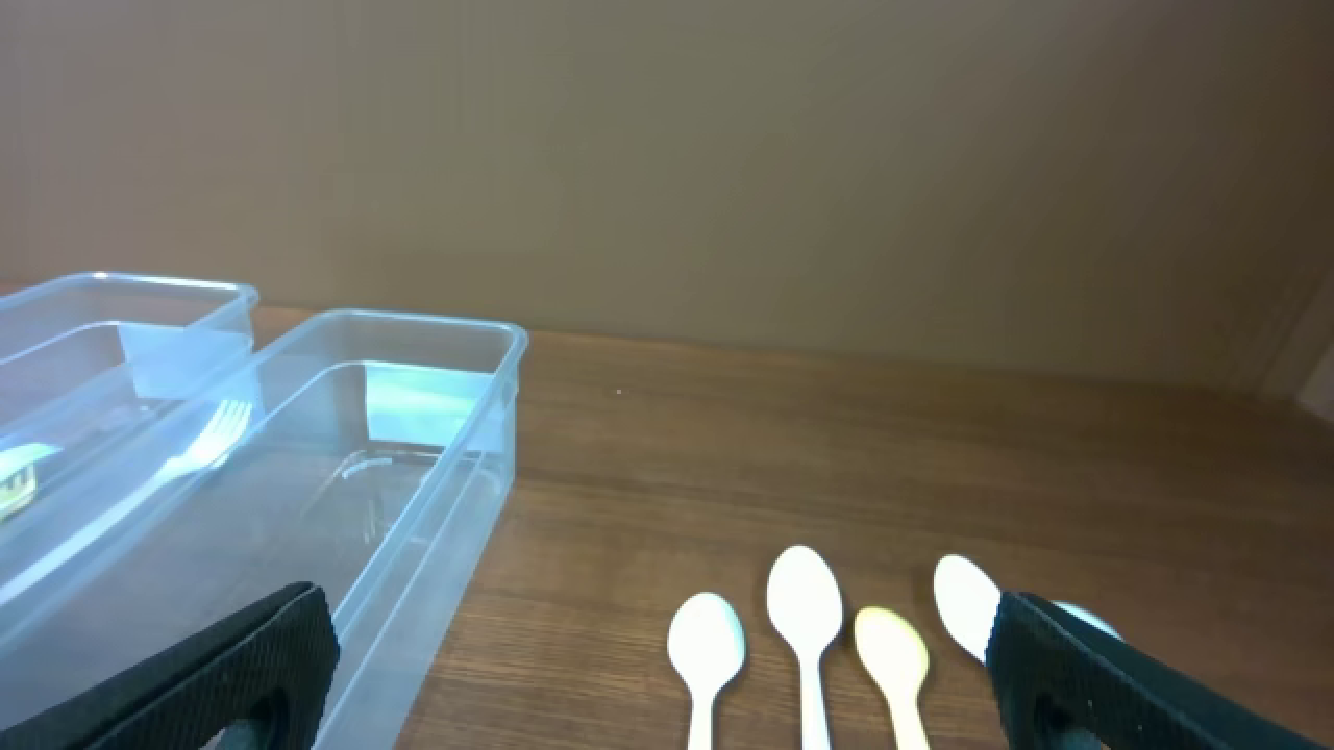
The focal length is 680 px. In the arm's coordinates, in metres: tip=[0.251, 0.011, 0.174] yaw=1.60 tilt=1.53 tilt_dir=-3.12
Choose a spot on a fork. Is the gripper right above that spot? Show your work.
Fork: at (205, 451)
Spot straight below the gripper: below the picture
Gap right in the picture ≈ -0.219 m
Gap up in the picture ≈ 0.209 m
Picture right, in the arm's axes = (cos(yaw), sin(yaw)) = (cos(1.60), sin(1.60)) = (-0.029, 1.000)
Picture up, in the arm's axes = (-sin(yaw), cos(yaw)) = (-1.000, -0.029)
Move = gap right × picture right + gap up × picture up = -0.219 × (-0.029, 1.000) + 0.209 × (-1.000, -0.029) = (-0.203, -0.225) m
Target = tip + move = (0.251, 0.011) + (-0.203, -0.225) = (0.048, -0.214) m
Distance to move = √((-0.203)² + (-0.225)²) = 0.303 m
Lined up (within 0.02 m)? 0.303 ≥ 0.02, so no
